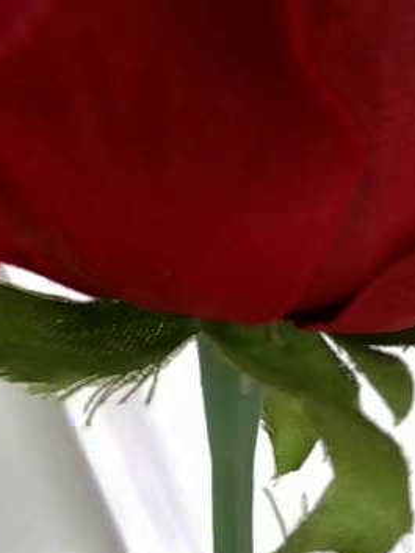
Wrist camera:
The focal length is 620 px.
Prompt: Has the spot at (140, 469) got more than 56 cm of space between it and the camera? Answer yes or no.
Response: No

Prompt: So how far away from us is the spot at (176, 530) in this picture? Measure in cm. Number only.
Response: 27.3

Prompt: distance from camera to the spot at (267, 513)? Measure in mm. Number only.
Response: 278

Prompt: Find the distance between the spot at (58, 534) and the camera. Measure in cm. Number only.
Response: 28.3

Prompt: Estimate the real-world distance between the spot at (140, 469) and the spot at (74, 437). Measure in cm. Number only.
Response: 3.7

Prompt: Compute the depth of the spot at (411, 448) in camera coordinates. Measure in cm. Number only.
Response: 28.1

